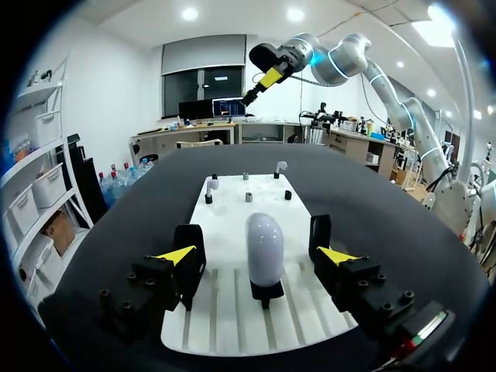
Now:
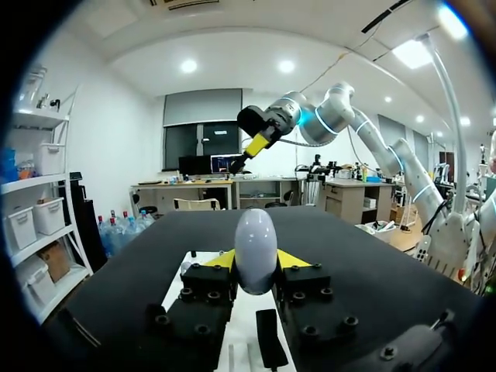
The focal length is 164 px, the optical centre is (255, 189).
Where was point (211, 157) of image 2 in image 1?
[213, 101]
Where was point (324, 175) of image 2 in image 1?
[329, 123]
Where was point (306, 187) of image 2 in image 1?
[310, 133]
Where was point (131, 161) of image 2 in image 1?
[129, 113]
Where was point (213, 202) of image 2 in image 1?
[217, 143]
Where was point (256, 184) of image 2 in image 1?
[259, 128]
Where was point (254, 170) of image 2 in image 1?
[257, 113]
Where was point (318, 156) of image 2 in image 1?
[323, 104]
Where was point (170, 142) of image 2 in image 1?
[169, 89]
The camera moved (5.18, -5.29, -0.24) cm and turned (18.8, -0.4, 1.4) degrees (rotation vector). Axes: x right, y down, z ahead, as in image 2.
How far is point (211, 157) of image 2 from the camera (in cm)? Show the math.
In image 1: (213, 101)
Lens distortion: too large to triangulate
Depth by eye: about 257.6 cm
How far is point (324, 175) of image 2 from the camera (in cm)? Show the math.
In image 1: (329, 123)
Lens distortion: too large to triangulate
Depth by eye: about 203.4 cm
